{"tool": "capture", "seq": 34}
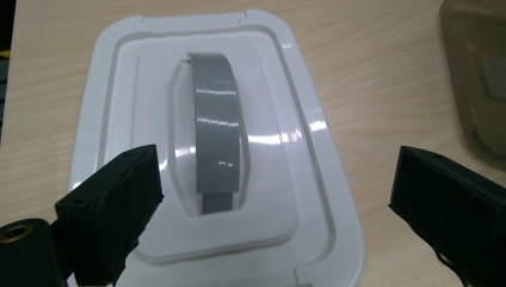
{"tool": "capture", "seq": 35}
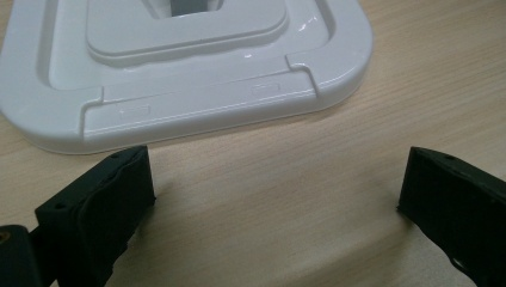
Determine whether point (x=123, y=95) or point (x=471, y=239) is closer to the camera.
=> point (x=471, y=239)
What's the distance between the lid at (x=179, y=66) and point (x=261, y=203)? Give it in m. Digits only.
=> 0.072
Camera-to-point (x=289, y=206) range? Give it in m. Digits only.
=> 0.097
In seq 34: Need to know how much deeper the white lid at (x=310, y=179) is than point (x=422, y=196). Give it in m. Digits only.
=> 0.091
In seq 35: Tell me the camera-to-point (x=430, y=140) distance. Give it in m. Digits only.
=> 0.109
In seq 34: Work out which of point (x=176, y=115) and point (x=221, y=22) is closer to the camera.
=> point (x=176, y=115)
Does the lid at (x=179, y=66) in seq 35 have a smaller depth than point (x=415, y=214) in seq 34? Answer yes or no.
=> No.
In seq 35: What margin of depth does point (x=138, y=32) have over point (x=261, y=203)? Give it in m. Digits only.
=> 0.024
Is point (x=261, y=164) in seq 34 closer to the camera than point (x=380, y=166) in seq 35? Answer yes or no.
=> No.
